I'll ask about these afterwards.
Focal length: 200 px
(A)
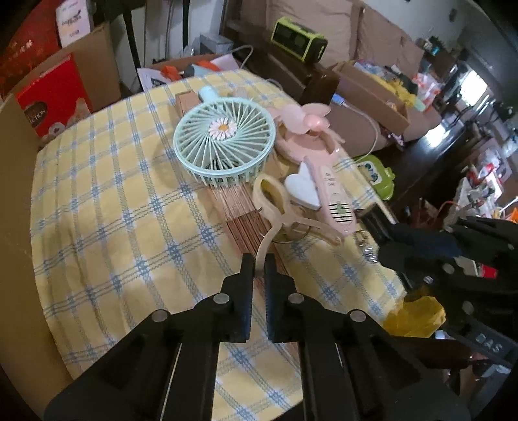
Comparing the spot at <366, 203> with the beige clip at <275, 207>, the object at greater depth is the spot at <366, 203>.
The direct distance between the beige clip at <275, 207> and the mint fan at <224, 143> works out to 64 mm.
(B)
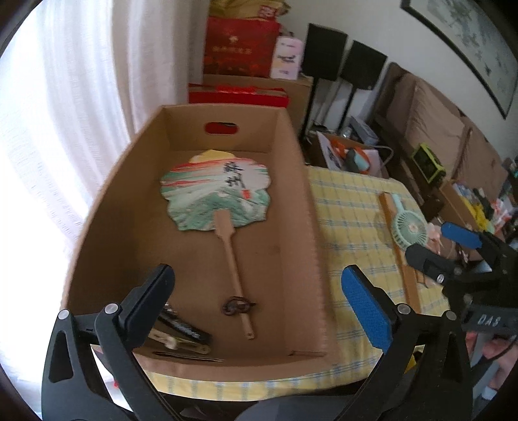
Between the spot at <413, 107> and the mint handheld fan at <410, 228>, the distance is 849 mm.
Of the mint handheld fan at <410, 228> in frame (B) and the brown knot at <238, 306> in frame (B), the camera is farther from the mint handheld fan.
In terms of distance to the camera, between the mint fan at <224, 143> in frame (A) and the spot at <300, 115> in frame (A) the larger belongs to the spot at <300, 115> in frame (A).
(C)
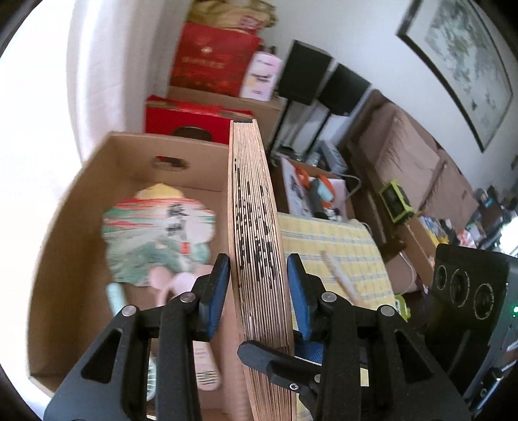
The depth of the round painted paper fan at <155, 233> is 285 mm.
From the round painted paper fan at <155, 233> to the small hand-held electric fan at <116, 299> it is 124 mm.
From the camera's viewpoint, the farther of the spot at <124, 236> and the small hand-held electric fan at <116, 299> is the spot at <124, 236>.
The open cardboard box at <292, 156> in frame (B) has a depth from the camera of 260 mm.
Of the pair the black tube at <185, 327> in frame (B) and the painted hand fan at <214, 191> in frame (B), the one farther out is the painted hand fan.
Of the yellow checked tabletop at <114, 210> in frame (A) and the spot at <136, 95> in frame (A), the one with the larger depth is the spot at <136, 95> in frame (A).
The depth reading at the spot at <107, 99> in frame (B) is 215 mm.
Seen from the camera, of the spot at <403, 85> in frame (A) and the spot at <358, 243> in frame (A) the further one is the spot at <403, 85> in frame (A).
